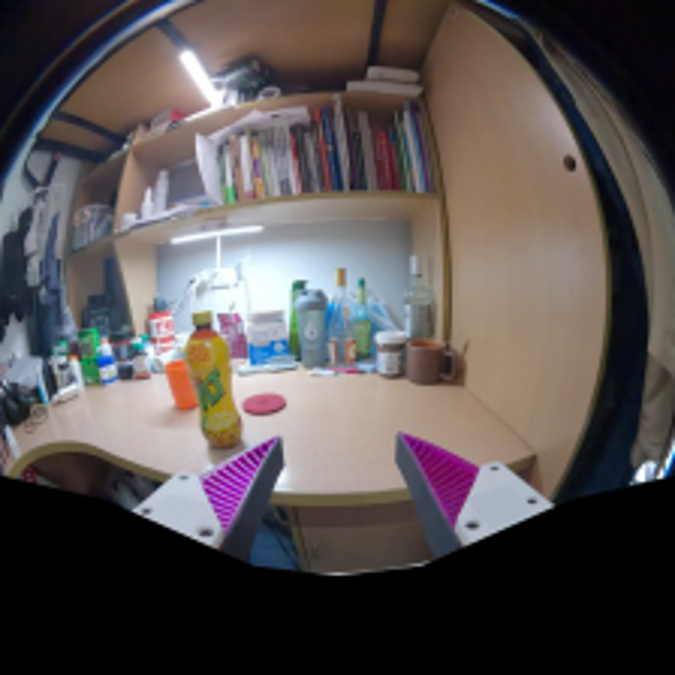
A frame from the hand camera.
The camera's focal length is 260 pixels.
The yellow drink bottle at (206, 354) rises 0.194 metres from the table.
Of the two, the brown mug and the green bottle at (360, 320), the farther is the green bottle.
